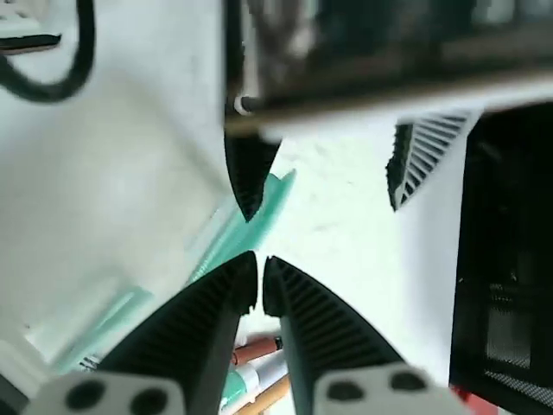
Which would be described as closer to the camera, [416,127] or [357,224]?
[416,127]

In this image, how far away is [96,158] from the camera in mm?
244

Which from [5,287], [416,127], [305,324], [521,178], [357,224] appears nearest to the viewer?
[305,324]

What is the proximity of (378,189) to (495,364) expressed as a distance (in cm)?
33.7

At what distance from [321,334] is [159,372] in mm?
38

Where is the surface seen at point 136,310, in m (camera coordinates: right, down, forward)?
(-0.099, 0.069, 0.261)

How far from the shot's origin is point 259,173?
0.148 m

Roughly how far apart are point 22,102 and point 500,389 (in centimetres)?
62.9

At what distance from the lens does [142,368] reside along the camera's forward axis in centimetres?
7.7

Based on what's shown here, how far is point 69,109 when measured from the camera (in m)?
0.234

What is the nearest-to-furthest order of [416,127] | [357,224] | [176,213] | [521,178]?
1. [416,127]
2. [176,213]
3. [357,224]
4. [521,178]

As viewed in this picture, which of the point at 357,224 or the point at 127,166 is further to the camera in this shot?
the point at 357,224

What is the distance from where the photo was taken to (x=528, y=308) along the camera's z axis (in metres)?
0.507

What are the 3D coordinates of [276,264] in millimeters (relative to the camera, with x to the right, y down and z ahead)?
(-3, 19, 130)

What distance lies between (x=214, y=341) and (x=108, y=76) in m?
0.216

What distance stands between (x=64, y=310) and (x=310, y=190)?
212 millimetres

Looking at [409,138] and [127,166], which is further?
[127,166]

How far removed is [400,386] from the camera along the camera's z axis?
7.2 cm

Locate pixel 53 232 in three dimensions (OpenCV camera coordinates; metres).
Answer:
(-0.136, 0.014, 0.230)

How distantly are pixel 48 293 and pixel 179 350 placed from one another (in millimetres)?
185

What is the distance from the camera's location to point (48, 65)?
0.227 m

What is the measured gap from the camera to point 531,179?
0.547 meters

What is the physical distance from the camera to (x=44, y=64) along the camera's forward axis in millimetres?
226
